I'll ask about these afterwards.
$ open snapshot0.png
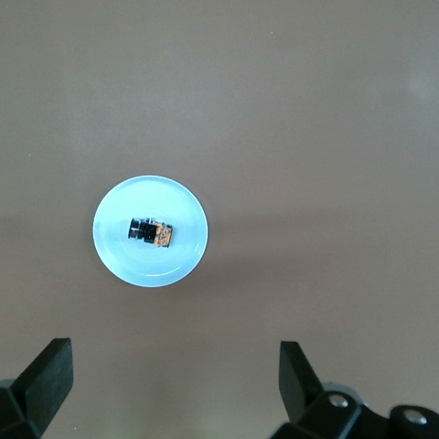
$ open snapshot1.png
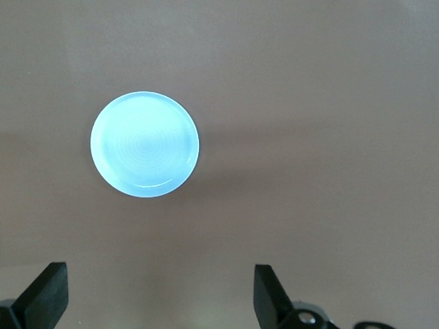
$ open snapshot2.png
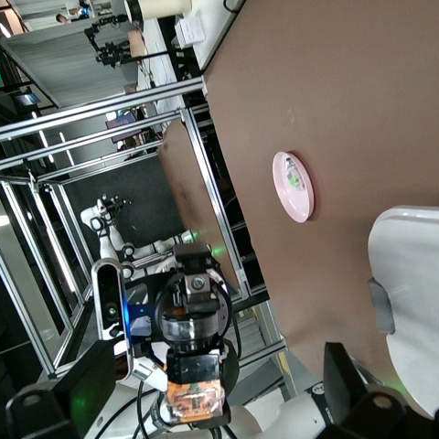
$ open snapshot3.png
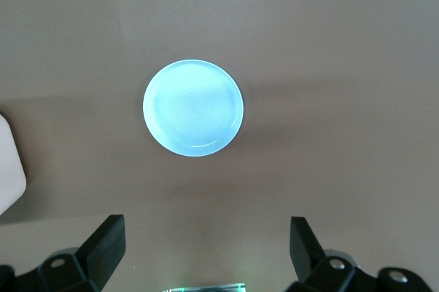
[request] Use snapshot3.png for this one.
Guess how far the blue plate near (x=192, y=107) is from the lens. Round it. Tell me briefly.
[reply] About 53 centimeters from the camera.
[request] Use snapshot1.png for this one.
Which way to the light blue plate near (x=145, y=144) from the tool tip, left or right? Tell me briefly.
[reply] Looks like left.
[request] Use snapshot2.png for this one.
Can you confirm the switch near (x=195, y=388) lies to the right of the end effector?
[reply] no
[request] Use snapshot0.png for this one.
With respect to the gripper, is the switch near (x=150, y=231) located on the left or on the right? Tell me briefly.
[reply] I'm going with left.
